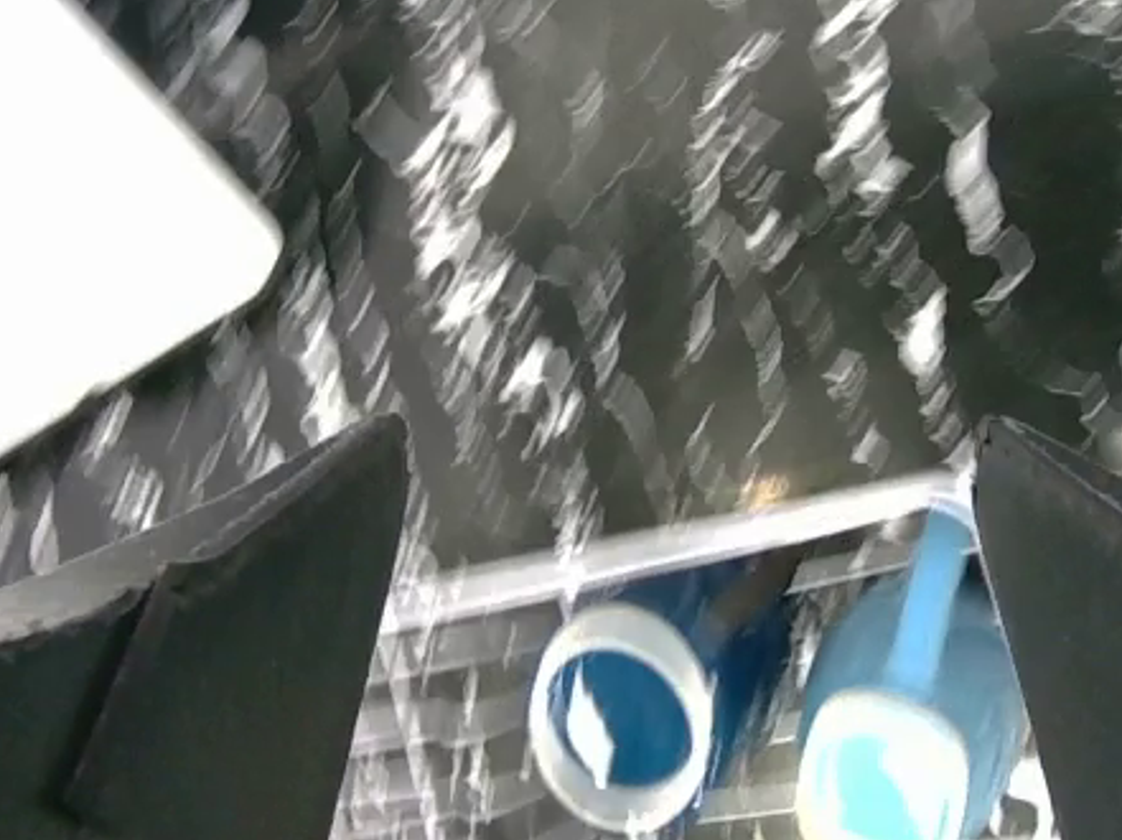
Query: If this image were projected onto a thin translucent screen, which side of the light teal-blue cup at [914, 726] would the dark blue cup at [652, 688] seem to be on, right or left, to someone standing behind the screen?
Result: Right.
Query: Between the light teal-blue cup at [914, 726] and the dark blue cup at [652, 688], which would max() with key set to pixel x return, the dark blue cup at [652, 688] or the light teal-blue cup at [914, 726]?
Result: The light teal-blue cup.
